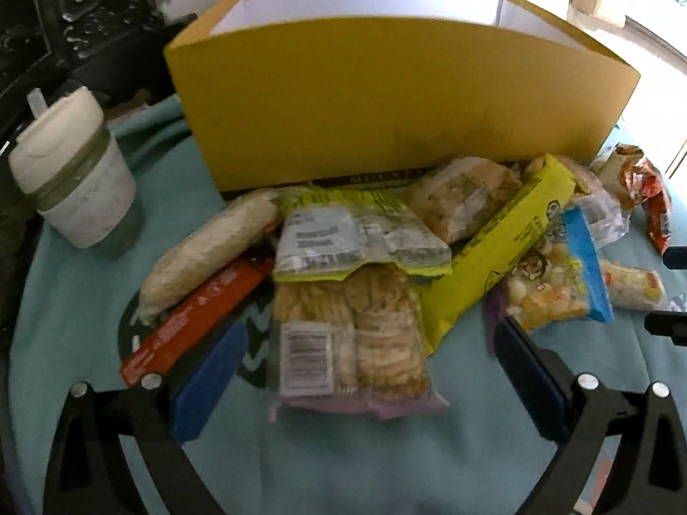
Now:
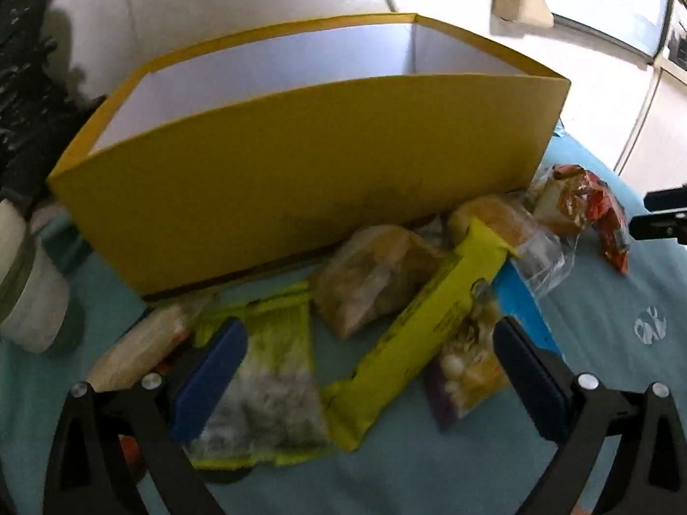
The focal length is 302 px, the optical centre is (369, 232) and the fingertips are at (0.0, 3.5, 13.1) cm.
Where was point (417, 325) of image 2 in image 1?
[501, 233]
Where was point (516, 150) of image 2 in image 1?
[586, 121]
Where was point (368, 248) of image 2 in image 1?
[468, 174]
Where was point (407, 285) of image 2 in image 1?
[498, 210]
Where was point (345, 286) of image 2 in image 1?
[447, 202]
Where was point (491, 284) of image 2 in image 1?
[562, 214]
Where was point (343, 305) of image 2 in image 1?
[446, 219]
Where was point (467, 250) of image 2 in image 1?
[544, 176]
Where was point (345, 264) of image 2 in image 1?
[446, 184]
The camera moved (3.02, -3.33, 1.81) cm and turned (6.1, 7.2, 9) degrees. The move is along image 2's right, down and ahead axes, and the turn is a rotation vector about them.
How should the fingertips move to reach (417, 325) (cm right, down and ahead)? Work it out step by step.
In image 1: (501, 233)
Lens distortion: too large to triangulate
Depth ~ 13.3 cm
Right of the camera ~ 2.2 cm
Down from the camera ~ 4.3 cm
Offset = (right, down, depth) - fingertips = (2.2, 4.3, 13.3) - (0.0, 3.5, 13.1) = (2.2, 0.8, 0.2) cm
Between the fingers? maybe
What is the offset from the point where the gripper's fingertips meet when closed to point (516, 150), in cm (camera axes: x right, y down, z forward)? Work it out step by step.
In image 1: (586, 121)
Lens distortion: too large to triangulate
Depth ~ 19.2 cm
Right of the camera ~ 10.5 cm
Down from the camera ~ -5.8 cm
Offset = (right, down, depth) - fingertips = (10.5, -5.8, 19.2) - (0.0, 3.5, 13.1) = (10.5, -9.3, 6.1) cm
Between the fingers? no
